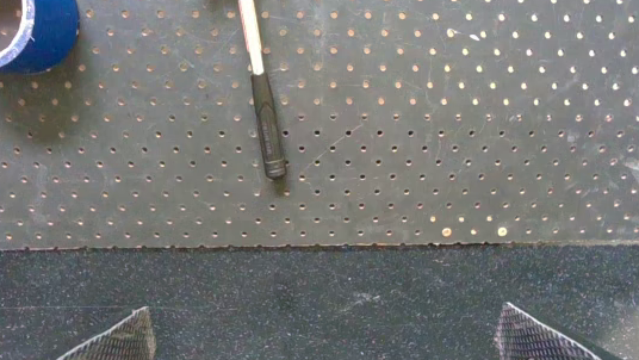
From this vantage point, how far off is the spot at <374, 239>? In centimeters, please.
35.0 cm
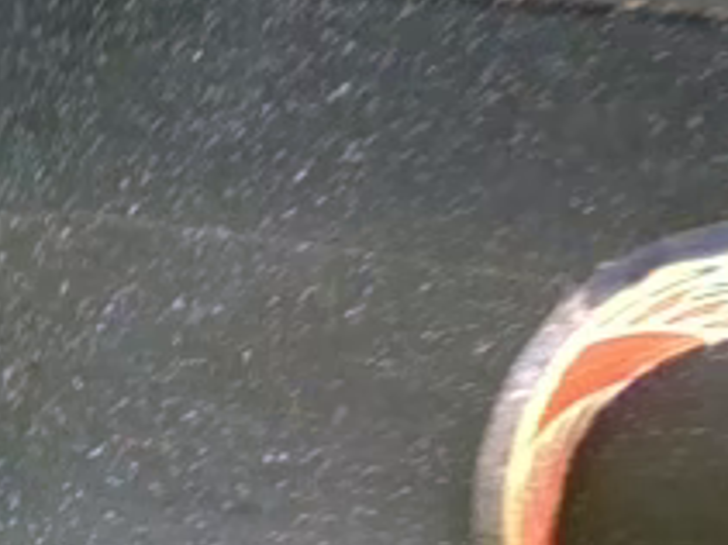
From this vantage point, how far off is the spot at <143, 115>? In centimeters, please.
27.8 cm
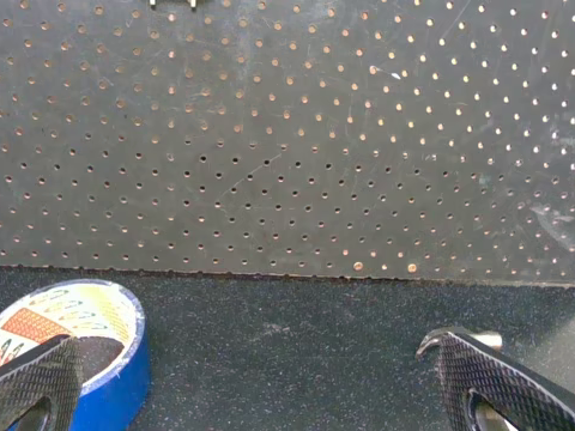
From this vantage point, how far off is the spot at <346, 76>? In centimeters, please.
30.4 cm
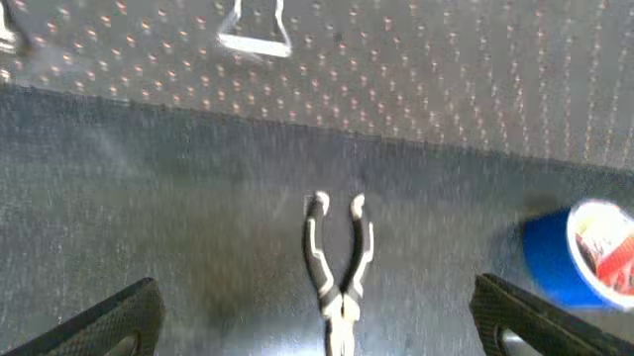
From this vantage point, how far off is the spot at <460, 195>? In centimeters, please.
32.5 cm
